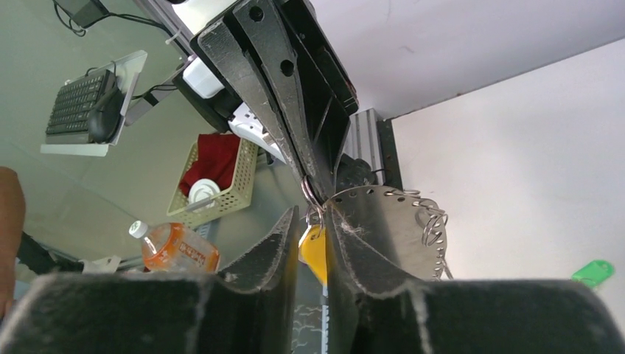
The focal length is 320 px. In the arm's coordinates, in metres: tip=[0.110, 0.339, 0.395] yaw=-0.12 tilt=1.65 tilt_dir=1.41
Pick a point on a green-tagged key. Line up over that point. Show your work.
Green-tagged key: at (593, 274)
Spot straight below the gripper: below the picture
Error right in the picture ≈ 0.195 m
Error up in the picture ≈ 0.091 m
Picture right, in the arm's axes = (cos(yaw), sin(yaw)) = (cos(-0.12), sin(-0.12)) = (0.993, -0.120)
Picture up, in the arm's axes = (-sin(yaw), cos(yaw)) = (0.120, 0.993)
Move = error right · picture right + error up · picture up = 0.195 · (0.993, -0.120) + 0.091 · (0.120, 0.993) = (0.205, 0.067) m
Target = tip + move = (0.110, 0.339) + (0.205, 0.067) = (0.315, 0.406) m
Length of the move = √(0.205² + 0.067²) = 0.216 m
Lined up to begin with (within 0.02 m)? 0.216 ≥ 0.02, so no
